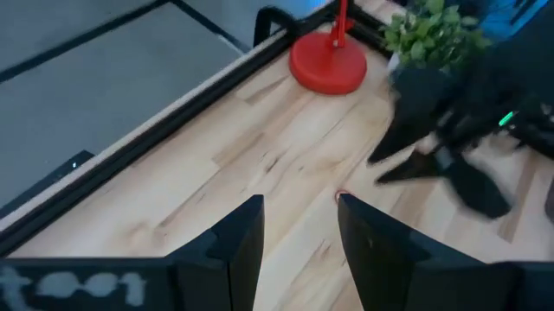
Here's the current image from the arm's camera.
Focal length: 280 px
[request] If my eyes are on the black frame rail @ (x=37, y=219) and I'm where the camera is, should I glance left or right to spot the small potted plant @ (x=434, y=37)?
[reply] Right.
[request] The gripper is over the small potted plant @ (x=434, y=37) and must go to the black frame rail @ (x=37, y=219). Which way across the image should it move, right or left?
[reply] Left.
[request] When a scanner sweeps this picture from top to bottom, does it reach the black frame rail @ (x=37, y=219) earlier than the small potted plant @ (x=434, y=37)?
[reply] No.
